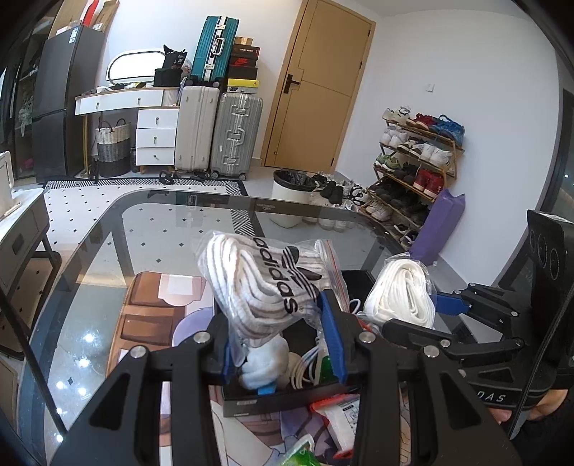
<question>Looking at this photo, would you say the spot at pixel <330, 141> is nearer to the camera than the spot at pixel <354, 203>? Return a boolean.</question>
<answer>False</answer>
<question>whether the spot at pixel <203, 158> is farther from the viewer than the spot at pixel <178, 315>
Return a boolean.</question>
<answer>True</answer>
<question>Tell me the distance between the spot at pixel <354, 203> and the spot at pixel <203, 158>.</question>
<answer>About 124 centimetres.</answer>
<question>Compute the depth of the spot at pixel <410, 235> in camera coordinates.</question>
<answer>About 132 centimetres.</answer>
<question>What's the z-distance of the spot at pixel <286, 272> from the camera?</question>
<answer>About 12 centimetres.</answer>
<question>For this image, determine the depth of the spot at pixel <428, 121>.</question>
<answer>About 105 centimetres.</answer>
